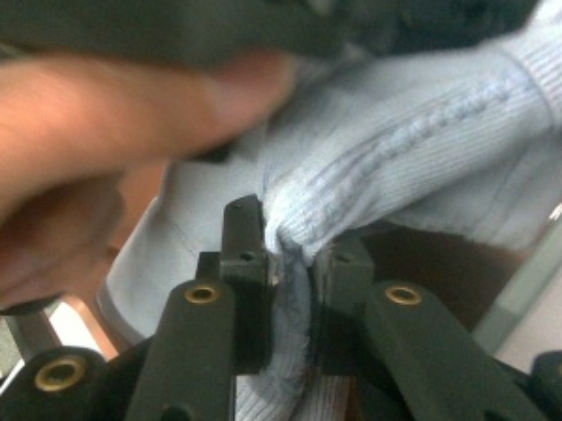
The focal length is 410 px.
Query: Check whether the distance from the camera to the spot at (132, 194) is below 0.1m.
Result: no
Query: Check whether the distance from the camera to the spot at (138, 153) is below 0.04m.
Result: no
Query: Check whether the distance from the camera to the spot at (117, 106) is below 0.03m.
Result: no
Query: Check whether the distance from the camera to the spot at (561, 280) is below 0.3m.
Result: yes
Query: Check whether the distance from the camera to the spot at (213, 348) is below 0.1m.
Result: yes
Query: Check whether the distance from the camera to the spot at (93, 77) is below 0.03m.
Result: no
